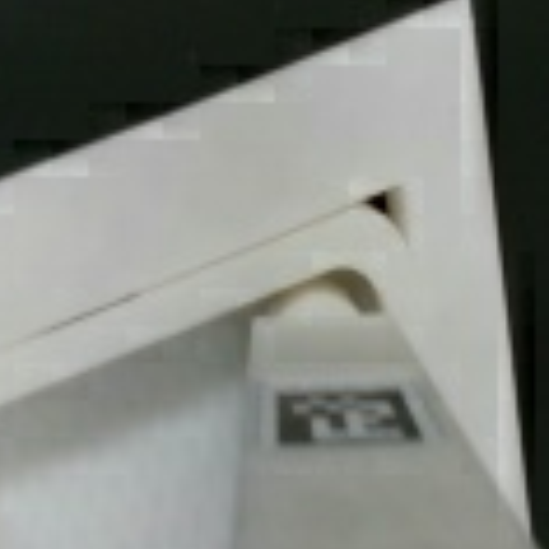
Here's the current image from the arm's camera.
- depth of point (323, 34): 194 mm
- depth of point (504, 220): 199 mm
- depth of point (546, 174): 198 mm
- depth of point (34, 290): 170 mm
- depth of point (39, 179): 168 mm
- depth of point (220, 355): 198 mm
